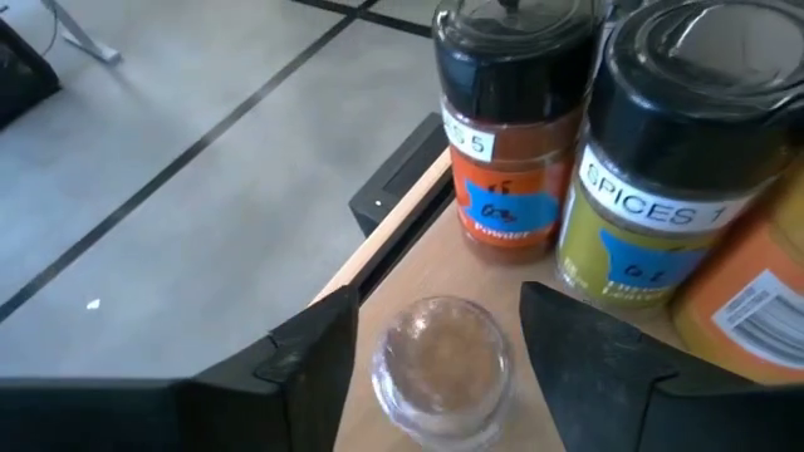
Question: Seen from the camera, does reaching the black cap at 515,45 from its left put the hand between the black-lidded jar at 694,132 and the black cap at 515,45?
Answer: no

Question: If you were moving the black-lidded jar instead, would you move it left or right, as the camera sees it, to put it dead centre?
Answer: left

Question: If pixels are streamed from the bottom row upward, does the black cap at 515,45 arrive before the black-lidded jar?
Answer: no

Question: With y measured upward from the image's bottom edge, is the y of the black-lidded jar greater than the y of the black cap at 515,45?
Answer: no

